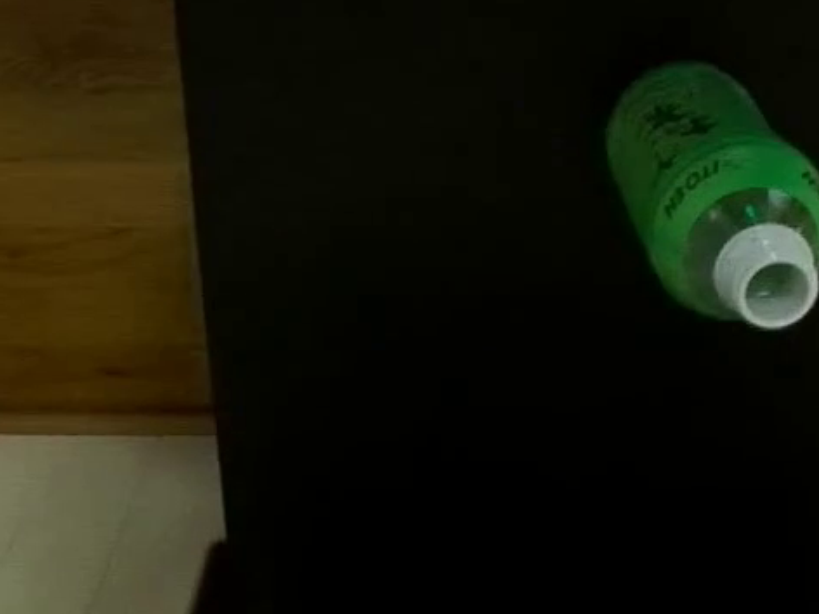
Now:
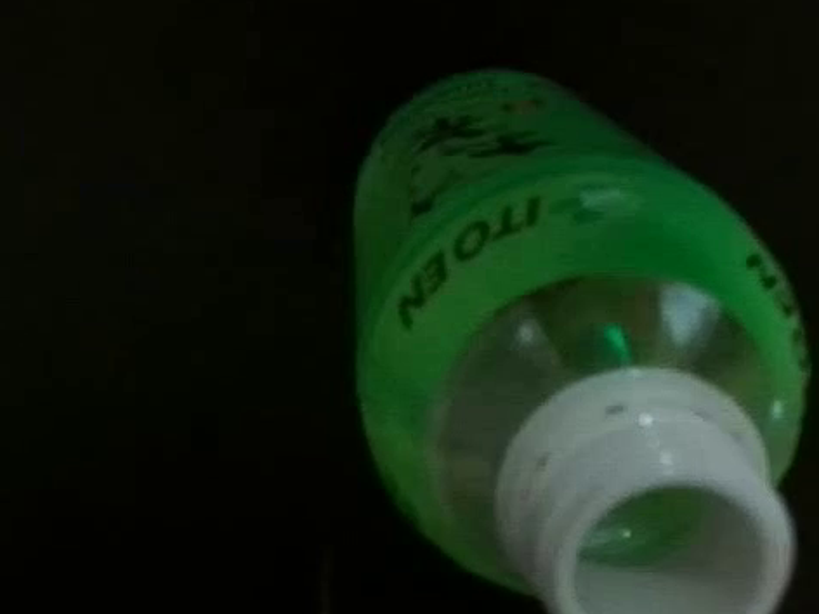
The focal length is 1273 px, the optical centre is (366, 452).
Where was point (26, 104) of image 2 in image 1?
[423, 122]
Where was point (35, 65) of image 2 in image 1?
[426, 101]
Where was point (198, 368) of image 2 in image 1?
[524, 248]
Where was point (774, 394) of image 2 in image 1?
[817, 226]
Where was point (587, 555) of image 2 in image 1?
[749, 292]
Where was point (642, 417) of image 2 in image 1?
[763, 241]
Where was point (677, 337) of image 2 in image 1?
[775, 209]
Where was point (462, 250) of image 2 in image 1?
[689, 185]
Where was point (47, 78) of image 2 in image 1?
[433, 107]
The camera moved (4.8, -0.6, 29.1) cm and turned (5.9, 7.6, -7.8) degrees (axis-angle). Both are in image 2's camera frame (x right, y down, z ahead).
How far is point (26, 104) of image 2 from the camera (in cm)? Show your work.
Match in image 1: (423, 122)
Lens distortion: small
Corrected for the turn = (423, 122) rotated by (-5.9, -7.6, 7.8) degrees = (289, 257)
Parallax in x = 289 - 26 = 263 px
Pixels from centre = 289 - 366 = -77 px
Depth = (focal length · move right - pixels from centre · move ahead) / parallax = (1273 · 4.8 - (-77) · 29.1) / 263 = (6110.4 - (-2240.7)) / 263 = 8351.1 / 263 = 31.8 cm
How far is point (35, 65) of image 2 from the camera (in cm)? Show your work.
Match in image 1: (426, 101)
Lens distortion: small
Corrected for the turn = (426, 101) rotated by (-5.9, -7.6, 7.8) degrees = (295, 238)
Parallax in x = 295 - 35 = 260 px
Pixels from centre = 295 - 366 = -71 px
Depth = (focal length · move right - pixels from centre · move ahead) / parallax = (1273 · 4.8 - (-71) · 29.1) / 260 = (6110.4 - (-2066.1)) / 260 = 8176.5 / 260 = 31.4 cm
